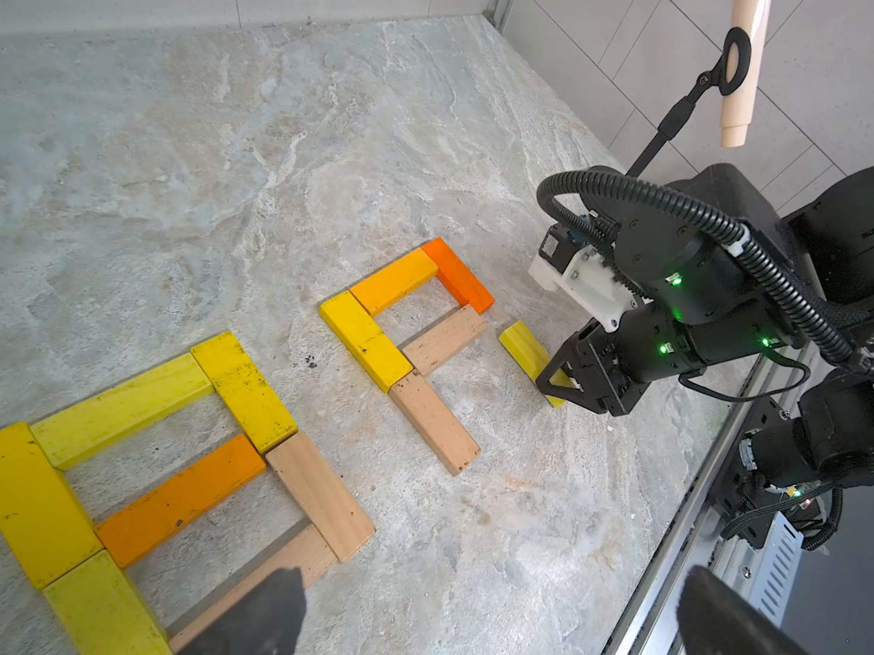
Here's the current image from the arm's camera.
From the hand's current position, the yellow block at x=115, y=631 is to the left.
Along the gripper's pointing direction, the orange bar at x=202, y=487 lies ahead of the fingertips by 5.0 in.
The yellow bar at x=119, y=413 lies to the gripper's left.
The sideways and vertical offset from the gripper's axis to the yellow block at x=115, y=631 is 8.0 in left and 5.2 in down.
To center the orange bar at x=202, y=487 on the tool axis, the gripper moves 7.2 in left and 3.8 in down.
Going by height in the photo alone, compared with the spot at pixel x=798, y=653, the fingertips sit higher.
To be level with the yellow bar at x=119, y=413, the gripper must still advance 5.8 in.
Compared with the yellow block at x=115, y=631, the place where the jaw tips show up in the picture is higher.
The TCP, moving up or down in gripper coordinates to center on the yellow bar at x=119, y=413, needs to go 2.2 in down.
